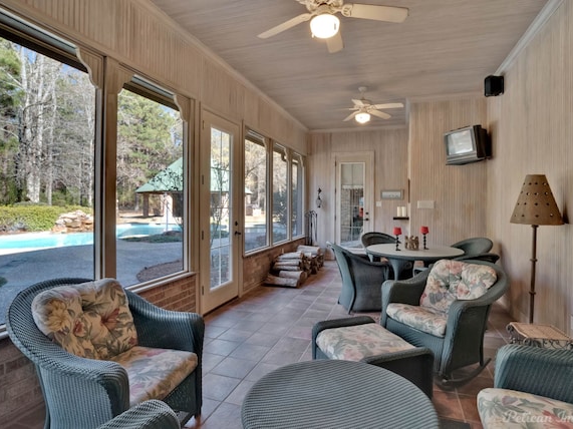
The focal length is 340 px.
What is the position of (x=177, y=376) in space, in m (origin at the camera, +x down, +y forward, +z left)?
(0.82, 1.70, 0.55)

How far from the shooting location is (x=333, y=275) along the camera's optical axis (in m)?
6.12

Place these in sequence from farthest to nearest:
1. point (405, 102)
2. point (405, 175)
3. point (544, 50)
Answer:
point (405, 175)
point (405, 102)
point (544, 50)

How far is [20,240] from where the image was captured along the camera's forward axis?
211 centimetres

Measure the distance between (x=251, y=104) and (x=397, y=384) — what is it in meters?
4.33

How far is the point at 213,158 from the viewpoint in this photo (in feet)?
13.5

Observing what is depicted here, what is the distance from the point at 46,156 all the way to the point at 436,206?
5.10m

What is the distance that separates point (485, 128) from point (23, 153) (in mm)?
5600

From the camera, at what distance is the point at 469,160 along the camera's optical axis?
4915 millimetres

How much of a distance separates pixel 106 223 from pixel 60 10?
56.6 inches

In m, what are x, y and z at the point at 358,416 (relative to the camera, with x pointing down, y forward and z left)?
(0.78, 1.29, -0.28)

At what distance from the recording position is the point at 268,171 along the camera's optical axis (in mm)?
5753

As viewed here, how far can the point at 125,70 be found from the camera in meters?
2.72

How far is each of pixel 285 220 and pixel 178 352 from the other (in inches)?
192

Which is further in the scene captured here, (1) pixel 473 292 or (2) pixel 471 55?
(2) pixel 471 55

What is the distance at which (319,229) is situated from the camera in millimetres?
7763

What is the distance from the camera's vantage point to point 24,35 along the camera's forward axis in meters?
2.11

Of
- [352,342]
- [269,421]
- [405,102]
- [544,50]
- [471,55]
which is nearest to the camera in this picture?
[269,421]

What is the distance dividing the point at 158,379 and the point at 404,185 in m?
6.53

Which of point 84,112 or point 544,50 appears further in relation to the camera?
point 544,50

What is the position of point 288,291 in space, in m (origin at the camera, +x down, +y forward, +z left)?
(1.15, 5.02, -0.03)

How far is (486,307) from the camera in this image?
2415 mm
